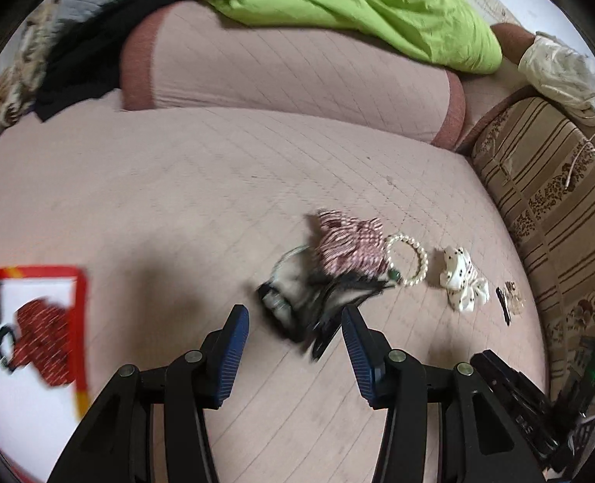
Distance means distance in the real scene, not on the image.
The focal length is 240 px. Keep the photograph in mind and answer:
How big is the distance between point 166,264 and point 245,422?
0.526ft

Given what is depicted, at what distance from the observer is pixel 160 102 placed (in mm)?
340

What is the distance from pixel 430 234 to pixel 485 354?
188 millimetres

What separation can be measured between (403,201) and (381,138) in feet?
0.559

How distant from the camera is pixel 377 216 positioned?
294 millimetres

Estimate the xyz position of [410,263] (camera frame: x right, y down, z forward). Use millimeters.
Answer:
(141, 26, 271)

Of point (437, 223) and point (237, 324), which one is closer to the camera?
point (237, 324)

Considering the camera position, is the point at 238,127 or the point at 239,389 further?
the point at 238,127

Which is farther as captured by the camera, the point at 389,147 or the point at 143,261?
the point at 389,147

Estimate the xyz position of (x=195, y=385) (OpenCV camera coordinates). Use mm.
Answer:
(-34, 47, 62)

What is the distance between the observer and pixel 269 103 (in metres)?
0.390

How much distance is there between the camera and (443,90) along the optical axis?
39.0 cm

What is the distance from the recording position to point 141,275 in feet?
0.620

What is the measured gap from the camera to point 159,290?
0.617 ft

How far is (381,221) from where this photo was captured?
11.49 inches

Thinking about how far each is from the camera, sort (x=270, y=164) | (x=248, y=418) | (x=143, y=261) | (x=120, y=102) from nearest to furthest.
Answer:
(x=248, y=418)
(x=143, y=261)
(x=270, y=164)
(x=120, y=102)

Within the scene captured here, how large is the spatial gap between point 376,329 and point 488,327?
20.3 cm

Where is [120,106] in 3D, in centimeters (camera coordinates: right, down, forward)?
(-36.2, -28.3, 32.7)

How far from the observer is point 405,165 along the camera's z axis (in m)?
0.381

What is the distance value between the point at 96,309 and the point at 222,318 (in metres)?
0.130

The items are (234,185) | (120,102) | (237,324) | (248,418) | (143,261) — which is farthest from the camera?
(120,102)

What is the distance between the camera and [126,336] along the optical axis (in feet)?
0.516

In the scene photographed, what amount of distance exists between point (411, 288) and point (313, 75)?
38.6 cm
